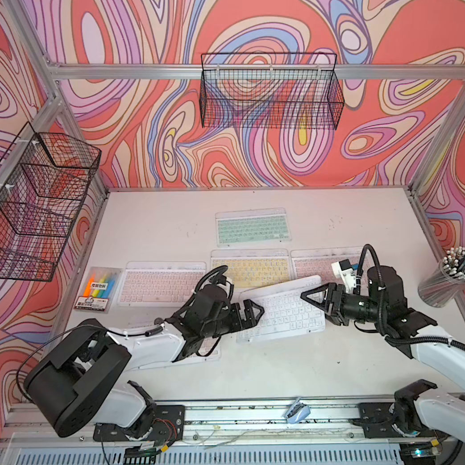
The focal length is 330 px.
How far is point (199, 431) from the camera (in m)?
0.74
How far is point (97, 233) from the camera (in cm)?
110.9
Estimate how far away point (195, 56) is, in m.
0.90
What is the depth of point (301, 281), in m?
0.87
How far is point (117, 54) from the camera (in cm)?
89.3
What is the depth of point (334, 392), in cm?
80.3
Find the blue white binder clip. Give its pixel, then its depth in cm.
(300, 411), 75.1 cm
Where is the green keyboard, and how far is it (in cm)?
(241, 226), 111.7 cm
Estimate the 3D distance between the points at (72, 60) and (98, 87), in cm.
8.8
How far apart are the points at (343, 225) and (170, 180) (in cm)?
65.4
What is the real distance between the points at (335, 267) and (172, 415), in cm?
51.6
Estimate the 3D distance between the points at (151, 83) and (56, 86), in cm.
26.0
